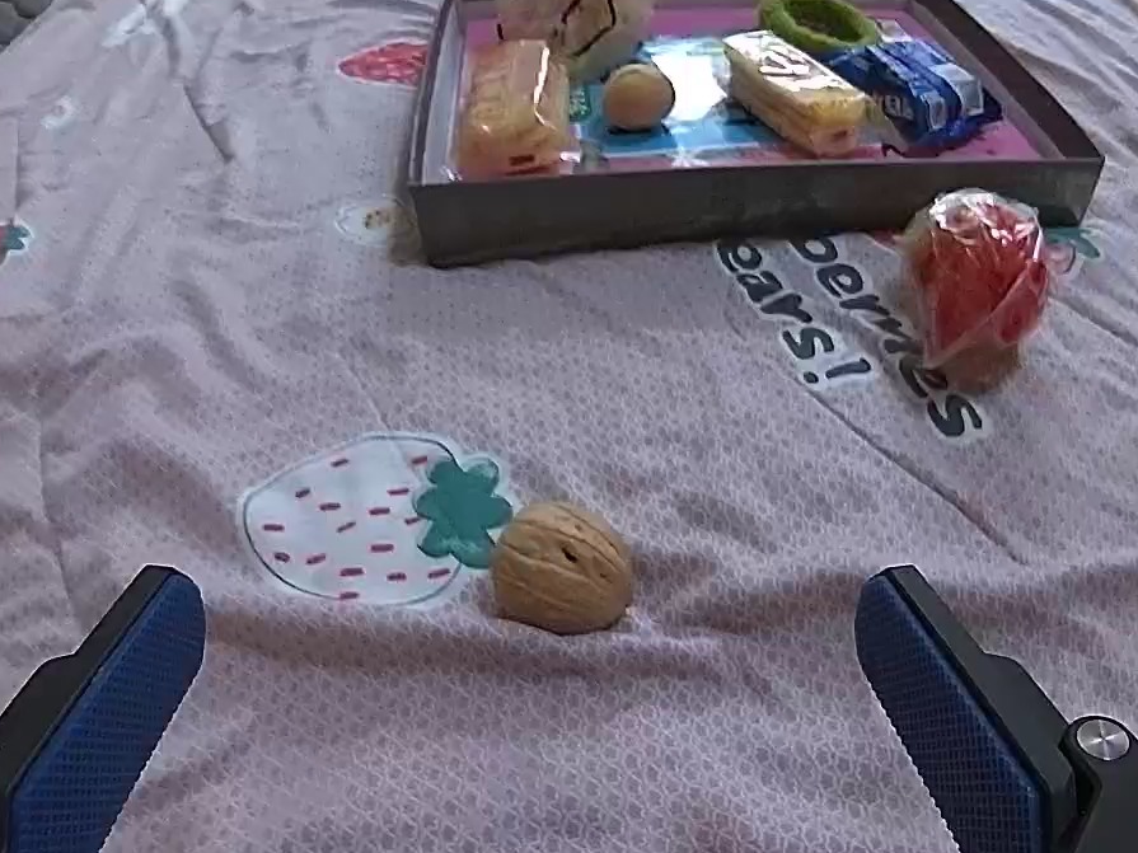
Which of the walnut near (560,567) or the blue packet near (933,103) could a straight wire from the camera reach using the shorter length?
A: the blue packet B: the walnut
B
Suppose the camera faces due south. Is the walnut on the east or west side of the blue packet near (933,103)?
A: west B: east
B
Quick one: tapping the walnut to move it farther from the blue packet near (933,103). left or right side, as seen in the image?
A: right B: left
A
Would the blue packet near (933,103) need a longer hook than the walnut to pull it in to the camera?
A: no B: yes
B
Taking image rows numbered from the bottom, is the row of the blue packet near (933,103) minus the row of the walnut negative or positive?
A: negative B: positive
B
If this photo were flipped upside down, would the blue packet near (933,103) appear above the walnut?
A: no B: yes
A
